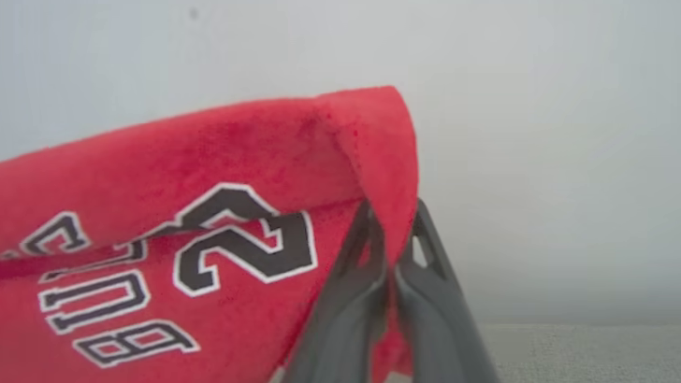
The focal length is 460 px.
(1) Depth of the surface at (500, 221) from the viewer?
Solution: Around 45.4 centimeters.
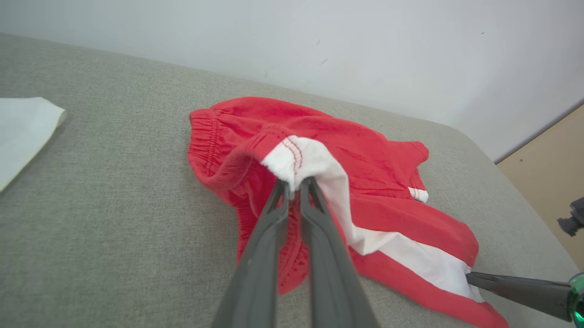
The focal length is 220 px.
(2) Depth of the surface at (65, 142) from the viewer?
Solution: Around 15.5 centimeters.
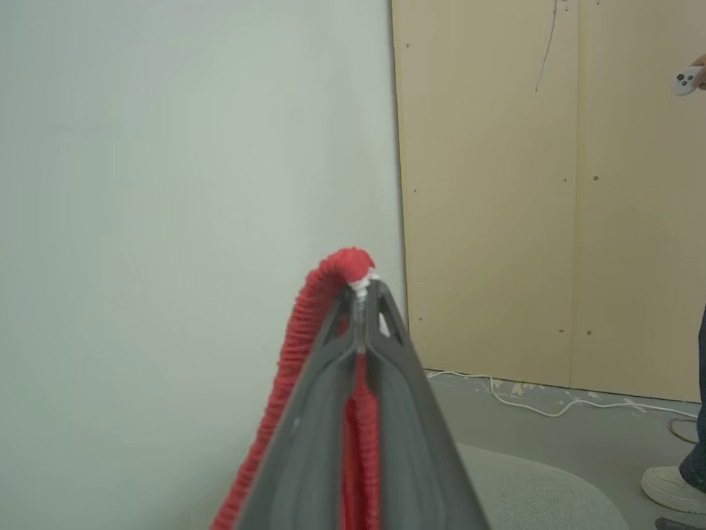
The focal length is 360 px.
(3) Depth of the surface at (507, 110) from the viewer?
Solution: Around 114.4 centimeters.
